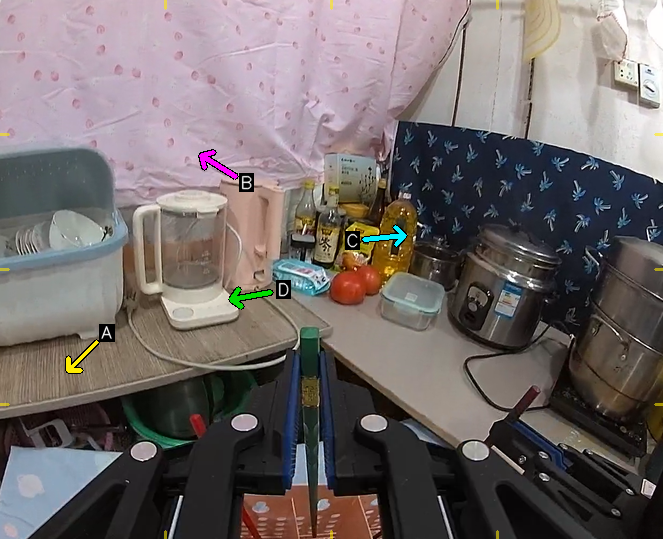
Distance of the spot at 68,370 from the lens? The camera is 367 millimetres from the spot at 68,370.
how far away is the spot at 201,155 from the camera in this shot I'd say 723 millimetres.
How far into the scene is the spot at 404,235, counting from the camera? It's 880 millimetres away.
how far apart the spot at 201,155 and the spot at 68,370 Roughly 567 millimetres.
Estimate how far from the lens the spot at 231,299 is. 631 millimetres or so.
